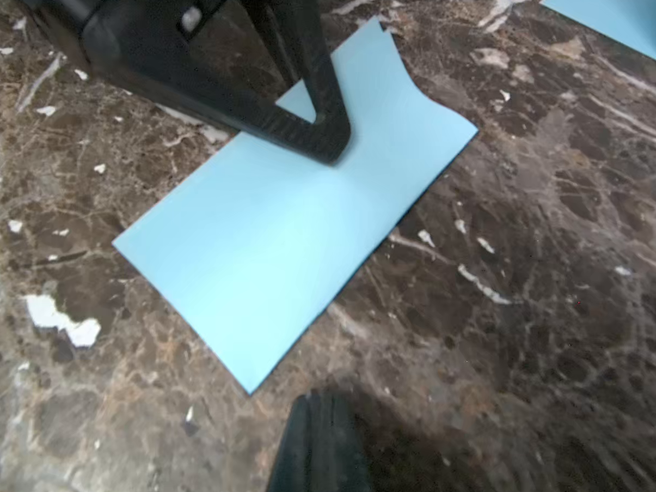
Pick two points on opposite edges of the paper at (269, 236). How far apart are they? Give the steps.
Physical span ≈ 12.2 cm
Edge pixels: (183, 316), (424, 96)
Apparent span = √((424 − 183)² + (316 − 96)²) = 326 px
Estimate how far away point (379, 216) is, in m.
0.13
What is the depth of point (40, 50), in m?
0.18
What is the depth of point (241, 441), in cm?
9.8
